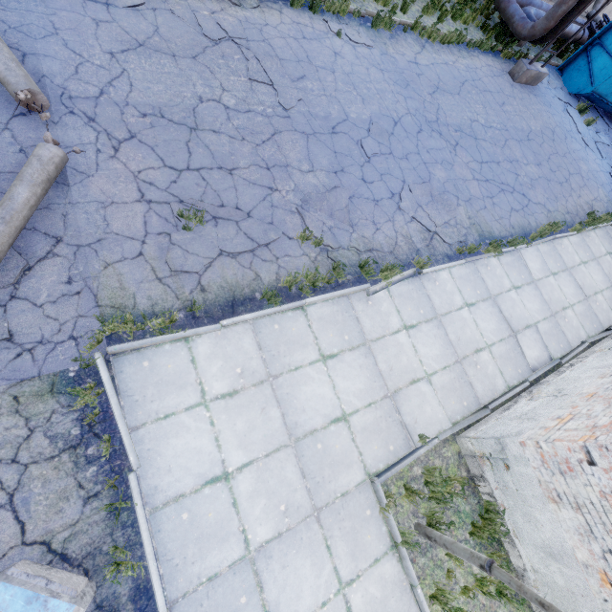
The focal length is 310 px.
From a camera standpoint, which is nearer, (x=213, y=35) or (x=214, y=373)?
(x=214, y=373)

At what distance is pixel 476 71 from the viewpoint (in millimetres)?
11945

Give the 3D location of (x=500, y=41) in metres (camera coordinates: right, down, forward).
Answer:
(8.92, -12.12, 14.02)

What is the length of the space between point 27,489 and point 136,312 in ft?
7.51

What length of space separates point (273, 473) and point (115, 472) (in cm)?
199

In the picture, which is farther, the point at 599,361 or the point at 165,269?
the point at 599,361

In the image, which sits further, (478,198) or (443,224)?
(478,198)

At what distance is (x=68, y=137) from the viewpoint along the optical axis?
4.95m

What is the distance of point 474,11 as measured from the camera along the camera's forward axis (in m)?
13.3

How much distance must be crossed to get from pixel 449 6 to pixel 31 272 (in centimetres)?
1845

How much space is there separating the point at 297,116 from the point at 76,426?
24.1 ft

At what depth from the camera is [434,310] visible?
21.9 feet

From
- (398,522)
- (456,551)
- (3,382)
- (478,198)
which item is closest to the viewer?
(3,382)

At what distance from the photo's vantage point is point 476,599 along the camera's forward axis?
483 centimetres

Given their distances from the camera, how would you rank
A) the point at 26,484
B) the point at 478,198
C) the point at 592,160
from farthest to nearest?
the point at 592,160
the point at 478,198
the point at 26,484

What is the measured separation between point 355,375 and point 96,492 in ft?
12.8

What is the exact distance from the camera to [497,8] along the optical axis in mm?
13070

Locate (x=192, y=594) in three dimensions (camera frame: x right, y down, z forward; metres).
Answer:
(-1.34, 3.40, 3.61)

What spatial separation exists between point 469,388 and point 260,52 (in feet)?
30.0

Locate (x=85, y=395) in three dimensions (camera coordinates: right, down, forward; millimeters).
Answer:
(-2530, 1026, 3512)

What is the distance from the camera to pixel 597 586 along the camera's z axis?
4184 mm

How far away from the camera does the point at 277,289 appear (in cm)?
541

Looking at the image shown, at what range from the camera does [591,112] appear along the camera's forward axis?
1541cm
